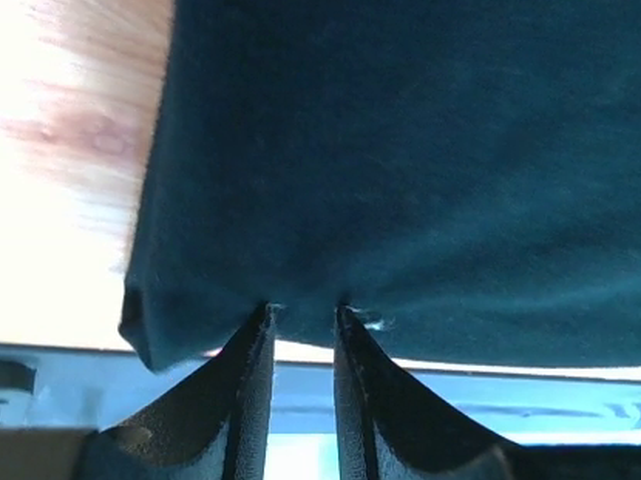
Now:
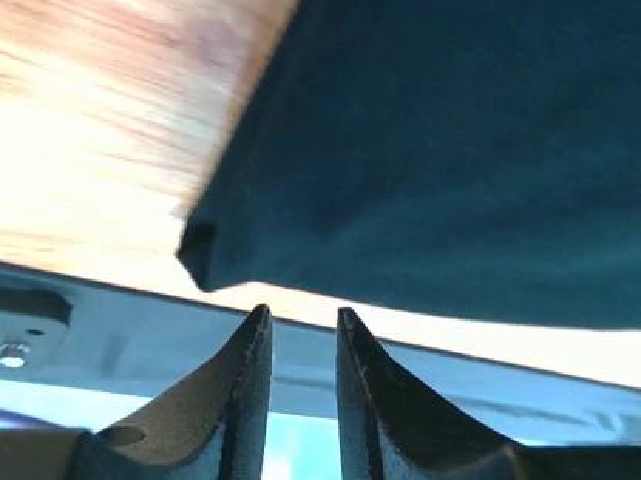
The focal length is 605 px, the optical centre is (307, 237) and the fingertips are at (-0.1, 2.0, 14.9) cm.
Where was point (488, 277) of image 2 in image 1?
[464, 314]
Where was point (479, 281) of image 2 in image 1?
[454, 320]
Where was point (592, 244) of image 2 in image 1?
[574, 278]
